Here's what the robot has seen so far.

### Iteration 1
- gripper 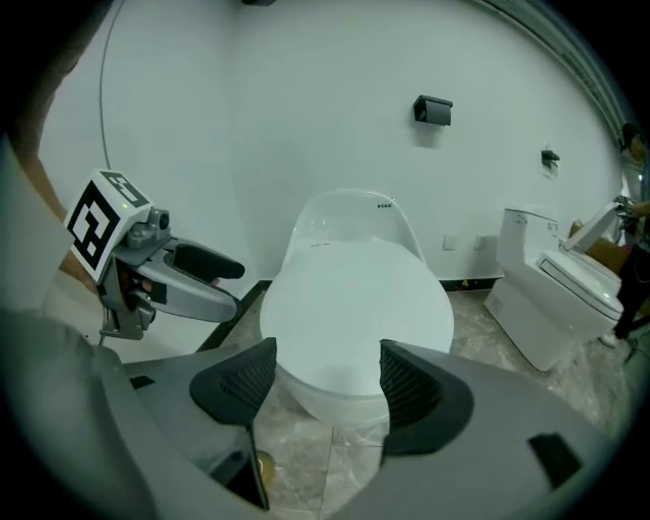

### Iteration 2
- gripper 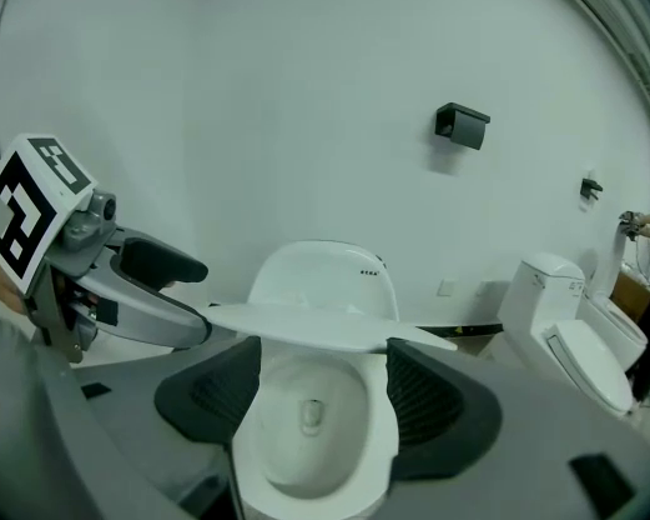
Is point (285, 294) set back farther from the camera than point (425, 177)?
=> no
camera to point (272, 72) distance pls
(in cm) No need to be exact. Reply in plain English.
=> Roughly 51 centimetres.
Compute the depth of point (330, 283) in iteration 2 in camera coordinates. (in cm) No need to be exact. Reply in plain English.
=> I'd say 53 centimetres.
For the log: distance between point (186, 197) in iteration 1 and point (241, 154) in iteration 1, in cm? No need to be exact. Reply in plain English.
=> Straight line: 43 centimetres.
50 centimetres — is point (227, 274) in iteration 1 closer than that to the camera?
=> yes
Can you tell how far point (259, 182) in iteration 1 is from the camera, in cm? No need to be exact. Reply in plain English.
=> It's roughly 80 centimetres from the lens.
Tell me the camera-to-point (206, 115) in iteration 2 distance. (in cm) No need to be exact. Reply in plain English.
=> It's 58 centimetres away.
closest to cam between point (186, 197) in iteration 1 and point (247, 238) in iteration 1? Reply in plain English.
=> The nearer one is point (186, 197) in iteration 1.
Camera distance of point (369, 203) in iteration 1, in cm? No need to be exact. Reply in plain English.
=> Around 51 centimetres.
